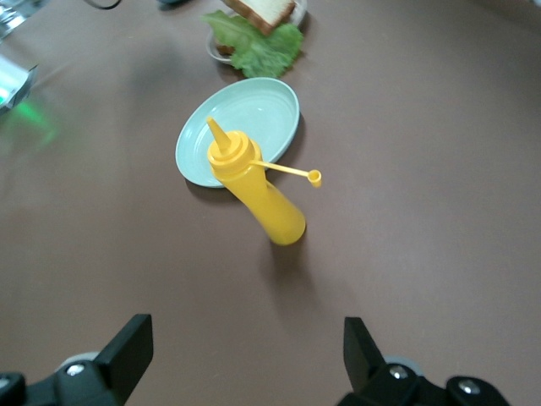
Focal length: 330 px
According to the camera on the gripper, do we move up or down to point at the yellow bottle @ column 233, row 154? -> up
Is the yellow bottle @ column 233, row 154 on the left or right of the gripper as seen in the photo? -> left
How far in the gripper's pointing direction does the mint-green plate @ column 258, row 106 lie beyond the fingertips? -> 36.1 cm
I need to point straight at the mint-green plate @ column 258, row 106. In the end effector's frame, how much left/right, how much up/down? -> 0.8 cm left / 17.0 cm up
